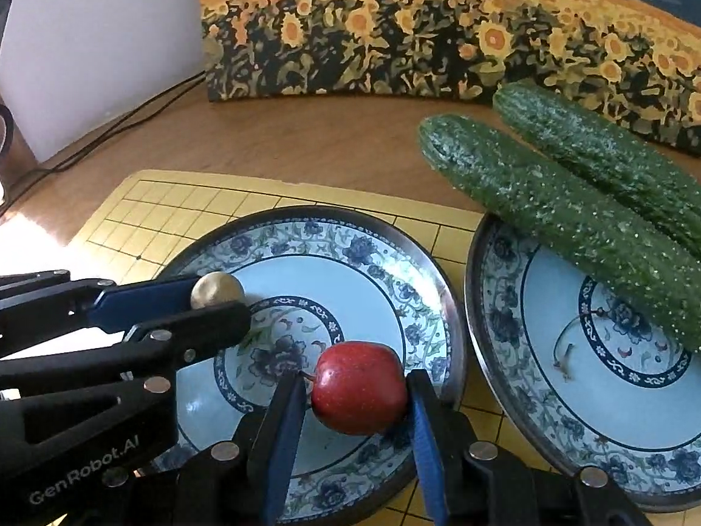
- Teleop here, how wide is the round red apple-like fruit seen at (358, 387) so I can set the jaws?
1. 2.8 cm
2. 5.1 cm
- 1
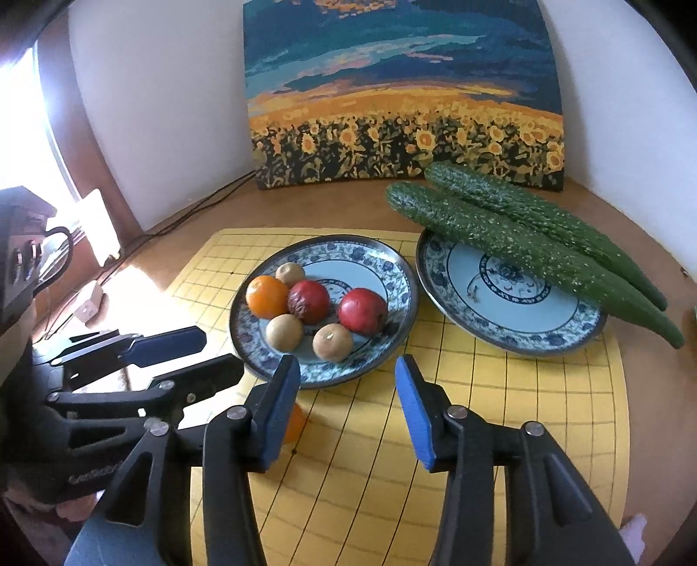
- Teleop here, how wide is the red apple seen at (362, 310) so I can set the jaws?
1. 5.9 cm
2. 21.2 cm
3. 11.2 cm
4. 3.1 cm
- 4
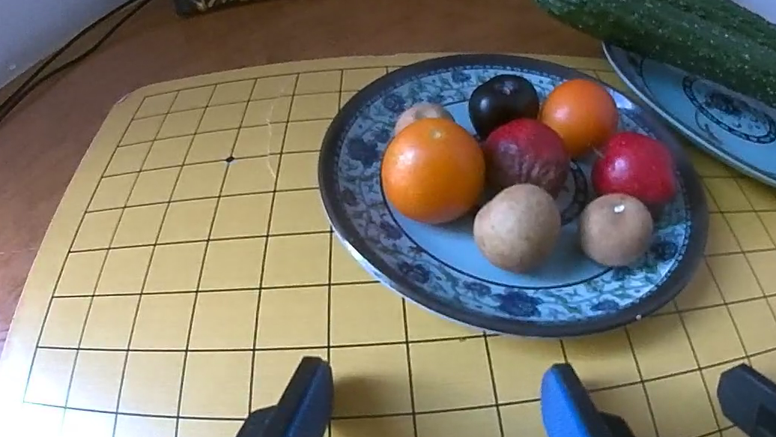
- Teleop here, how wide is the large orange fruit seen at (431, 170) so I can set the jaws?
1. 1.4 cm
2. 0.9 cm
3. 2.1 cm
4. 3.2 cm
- 4
